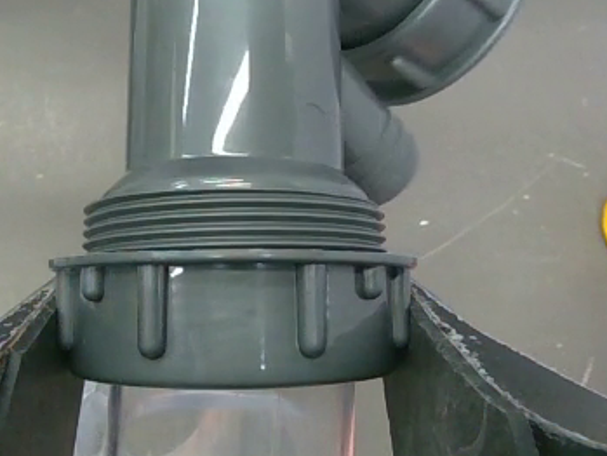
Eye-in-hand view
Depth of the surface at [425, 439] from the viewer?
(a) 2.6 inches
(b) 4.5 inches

b

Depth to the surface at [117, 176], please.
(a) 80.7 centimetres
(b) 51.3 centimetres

b

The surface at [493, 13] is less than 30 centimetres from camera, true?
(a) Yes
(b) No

a

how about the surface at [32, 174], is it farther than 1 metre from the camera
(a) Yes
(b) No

b

